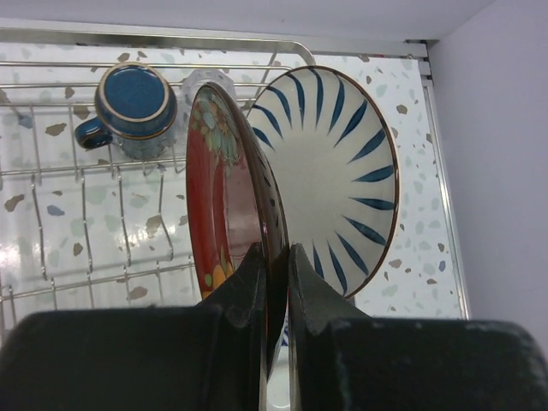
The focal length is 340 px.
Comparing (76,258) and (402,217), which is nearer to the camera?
(76,258)

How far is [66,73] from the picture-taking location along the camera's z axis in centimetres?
34.1

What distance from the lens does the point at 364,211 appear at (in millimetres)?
251

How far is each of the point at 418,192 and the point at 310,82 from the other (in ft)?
0.897

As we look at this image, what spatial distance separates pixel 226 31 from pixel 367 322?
1.504 feet

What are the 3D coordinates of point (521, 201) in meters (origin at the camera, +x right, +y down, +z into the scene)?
(0.317, -0.012, 0.438)

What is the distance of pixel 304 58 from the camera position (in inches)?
12.44

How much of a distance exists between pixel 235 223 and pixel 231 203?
1.2 cm

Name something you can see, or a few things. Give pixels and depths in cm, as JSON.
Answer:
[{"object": "dark blue ceramic mug", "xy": [137, 98], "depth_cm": 25.9}, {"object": "round red floral plate", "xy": [214, 198], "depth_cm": 20.8}]

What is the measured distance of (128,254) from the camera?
0.344 m

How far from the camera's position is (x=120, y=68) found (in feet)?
0.851

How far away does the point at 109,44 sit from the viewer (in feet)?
1.176

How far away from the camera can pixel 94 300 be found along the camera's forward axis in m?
0.329

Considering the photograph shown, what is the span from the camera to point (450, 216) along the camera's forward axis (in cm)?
50.4

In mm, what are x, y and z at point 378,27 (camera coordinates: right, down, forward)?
(138, -258, 471)

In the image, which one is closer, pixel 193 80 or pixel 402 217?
pixel 193 80

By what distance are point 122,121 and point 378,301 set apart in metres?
0.360

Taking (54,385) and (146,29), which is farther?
(146,29)
